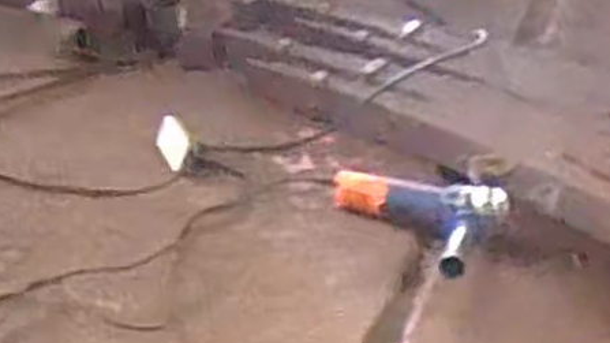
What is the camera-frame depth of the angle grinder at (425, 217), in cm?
143.8
